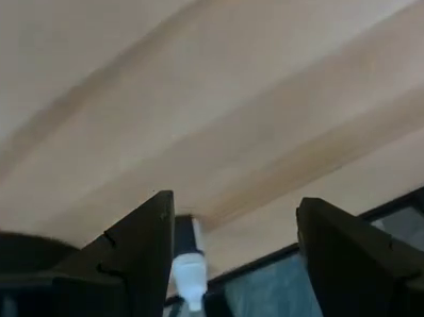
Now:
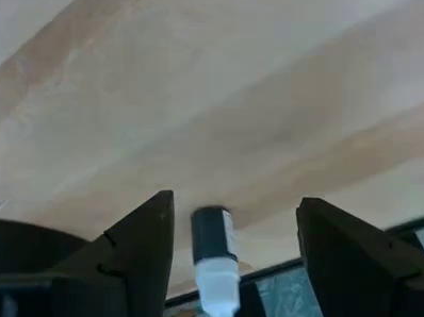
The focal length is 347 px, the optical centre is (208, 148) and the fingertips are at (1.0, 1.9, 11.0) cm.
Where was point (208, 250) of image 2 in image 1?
[182, 247]
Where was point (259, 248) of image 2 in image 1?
[224, 251]
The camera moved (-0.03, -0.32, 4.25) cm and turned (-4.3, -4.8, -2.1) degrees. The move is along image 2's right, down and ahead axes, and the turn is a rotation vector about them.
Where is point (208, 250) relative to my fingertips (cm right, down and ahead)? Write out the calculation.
In image 1: (182, 247)
Lens distortion: small
Without the rotation = (182, 247) rotated by (4.3, 4.8, 2.1) degrees = (208, 219)
Shift in y = 219 - 250 = -31 px
Pixels from centre = 219 - 148 = 71 px
Depth = (focal length * move down - pixels from centre * move ahead) / shift = (347 * (-0.32) - 71 * 4.25) / (-31) = (-111.04 - 301.75) / (-31) = -412.79 / (-31) = 13.3 cm
Right of the camera = (x - centre x) * depth / focal length = (208 - 208) * 13.3 / 347 = 0.0 cm
Down from the camera = (y - centre y) * depth / focal length = (250 - 148) * 13.3 / 347 = 3.9 cm
From the fingertips = (right, down, depth) - fingertips = (0.0, 3.9, 13.3) - (1.0, 1.9, 11.0) = (-1.0, 2.0, 2.3) cm
Would the fingertips close on that exact spot? no
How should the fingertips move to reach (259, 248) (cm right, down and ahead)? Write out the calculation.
In image 1: (224, 251)
Lens distortion: small
Without the rotation = (224, 251) rotated by (4.3, 4.8, 2.1) degrees = (249, 225)
Shift in y = 225 - 248 = -23 px
Pixels from centre = 225 - 148 = 77 px
Depth = (focal length * move down - pixels from centre * move ahead) / shift = (347 * (-0.32) - 77 * 4.25) / (-23) = (-111.04 - 327.25) / (-23) = -438.29 / (-23) = 19.1 cm
Right of the camera = (x - centre x) * depth / focal length = (259 - 208) * 19.1 / 347 = 2.8 cm
Down from the camera = (y - centre y) * depth / focal length = (248 - 148) * 19.1 / 347 = 5.5 cm
From the fingertips = (right, down, depth) - fingertips = (2.8, 5.5, 19.1) - (1.0, 1.9, 11.0) = (1.8, 3.6, 8.1) cm
Would the fingertips close on that exact spot? no
